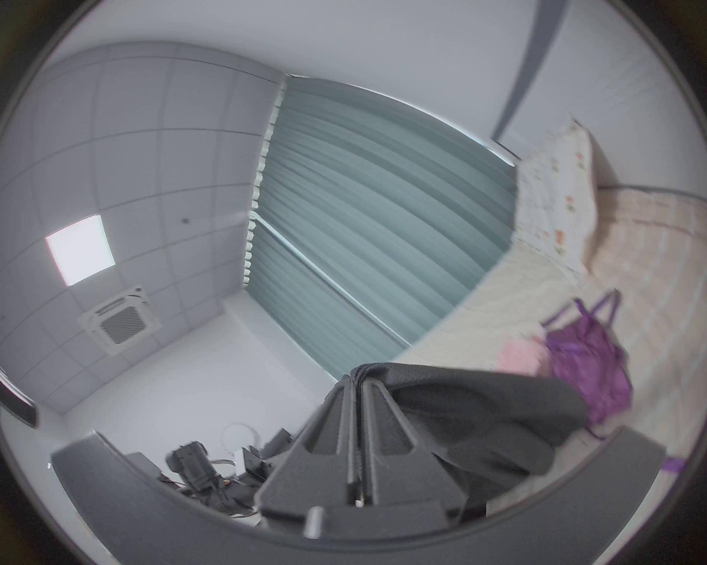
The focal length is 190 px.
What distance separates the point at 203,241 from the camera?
78.92 inches

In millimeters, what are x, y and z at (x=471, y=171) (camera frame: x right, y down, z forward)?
(850, -796, 1104)

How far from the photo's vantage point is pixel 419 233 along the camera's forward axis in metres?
1.470

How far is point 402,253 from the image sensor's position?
1606 mm

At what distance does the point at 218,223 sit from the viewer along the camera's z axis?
6.705 ft

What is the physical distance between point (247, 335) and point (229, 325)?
1.492ft

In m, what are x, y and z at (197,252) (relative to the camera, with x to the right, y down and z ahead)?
(-1.987, -0.387, 2.003)

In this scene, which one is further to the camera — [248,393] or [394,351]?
[248,393]

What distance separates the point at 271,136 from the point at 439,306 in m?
2.542

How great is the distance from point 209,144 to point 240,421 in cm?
343.9

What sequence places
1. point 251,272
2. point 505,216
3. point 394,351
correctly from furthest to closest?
1. point 251,272
2. point 394,351
3. point 505,216

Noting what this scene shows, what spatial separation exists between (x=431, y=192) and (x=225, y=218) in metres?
2.357

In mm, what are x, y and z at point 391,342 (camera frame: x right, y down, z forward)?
(434, 658, 2038)

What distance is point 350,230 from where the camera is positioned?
1.769m

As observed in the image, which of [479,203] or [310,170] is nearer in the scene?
[479,203]

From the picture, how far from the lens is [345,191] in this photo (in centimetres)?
162.9

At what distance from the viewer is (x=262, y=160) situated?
1931mm

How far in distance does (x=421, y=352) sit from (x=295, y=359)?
7.392 ft

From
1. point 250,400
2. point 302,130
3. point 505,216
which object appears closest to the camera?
point 505,216

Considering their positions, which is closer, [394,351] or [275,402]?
[394,351]

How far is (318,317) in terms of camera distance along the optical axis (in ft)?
8.197

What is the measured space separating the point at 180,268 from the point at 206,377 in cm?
169.5

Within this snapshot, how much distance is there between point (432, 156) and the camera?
1186 mm
